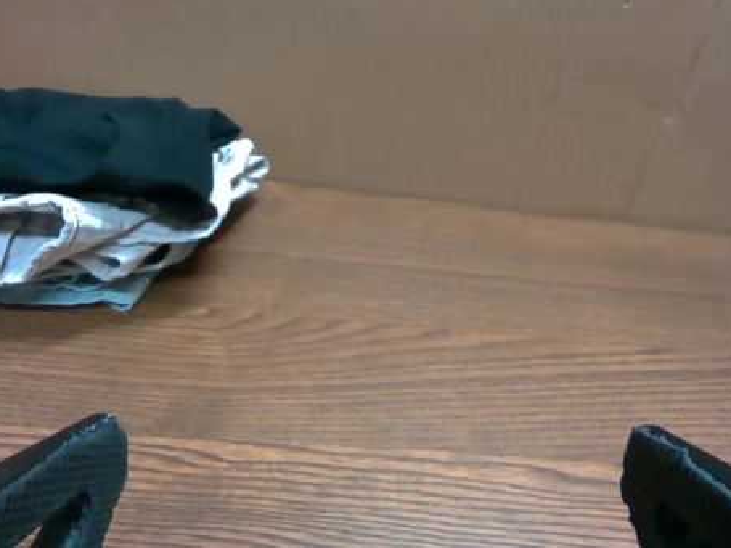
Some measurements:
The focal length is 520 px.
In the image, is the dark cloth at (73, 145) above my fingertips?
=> yes
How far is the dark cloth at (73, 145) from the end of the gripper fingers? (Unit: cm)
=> 29.3 cm
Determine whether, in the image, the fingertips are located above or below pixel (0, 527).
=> above
